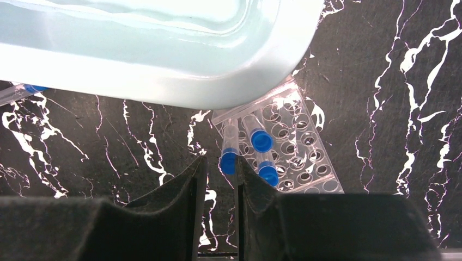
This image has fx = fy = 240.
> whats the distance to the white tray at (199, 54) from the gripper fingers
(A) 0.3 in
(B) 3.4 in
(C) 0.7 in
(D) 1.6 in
(B) 3.4 in
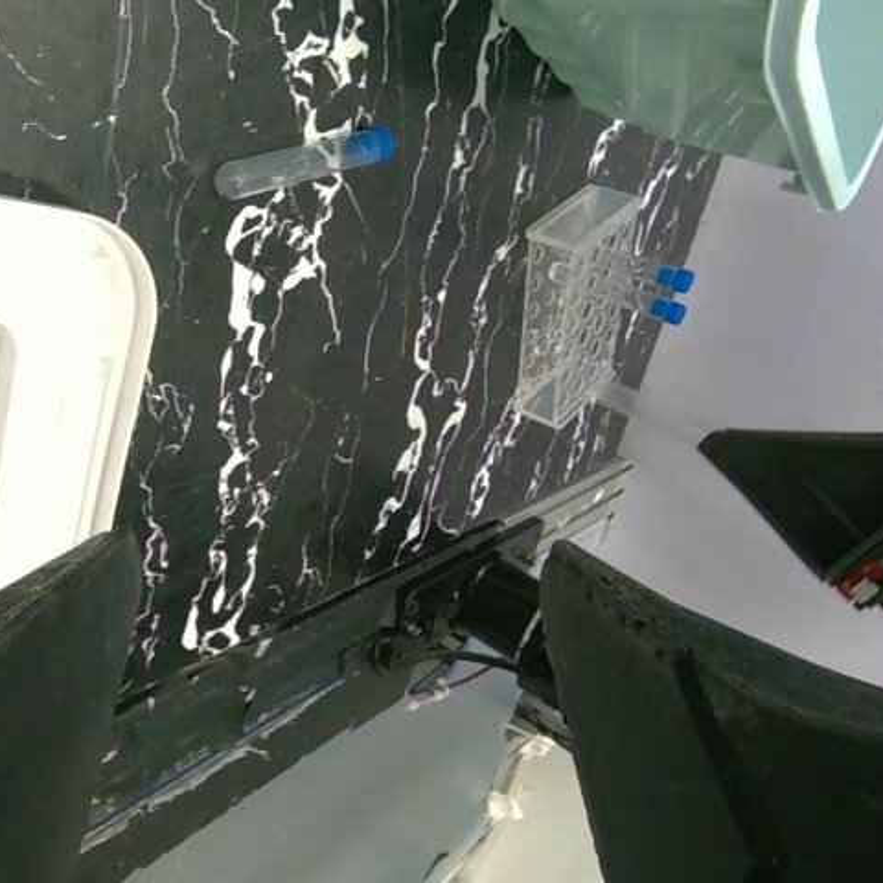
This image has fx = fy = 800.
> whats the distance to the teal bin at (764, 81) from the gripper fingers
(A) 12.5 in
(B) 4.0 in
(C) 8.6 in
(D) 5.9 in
(C) 8.6 in
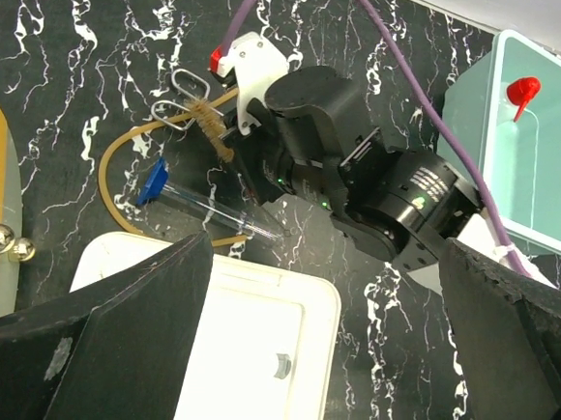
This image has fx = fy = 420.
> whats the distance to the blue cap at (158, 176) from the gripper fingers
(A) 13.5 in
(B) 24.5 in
(A) 13.5 in
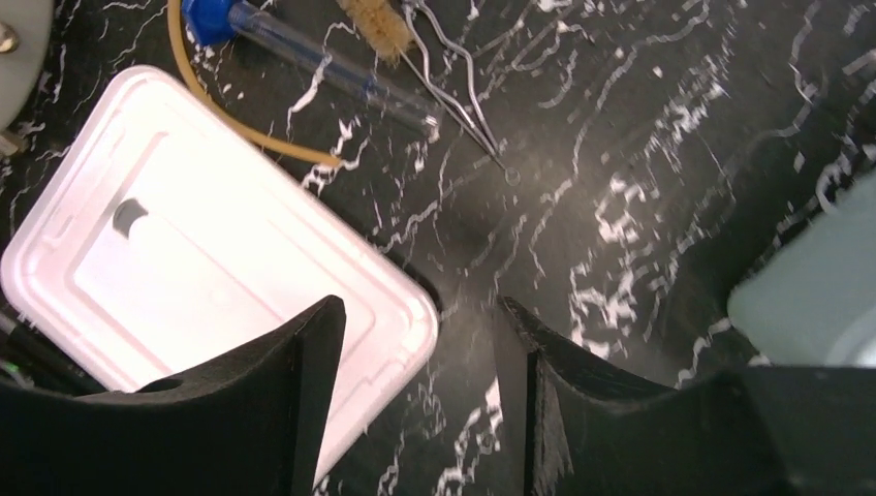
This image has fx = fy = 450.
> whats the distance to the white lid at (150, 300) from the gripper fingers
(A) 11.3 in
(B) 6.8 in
(A) 11.3 in
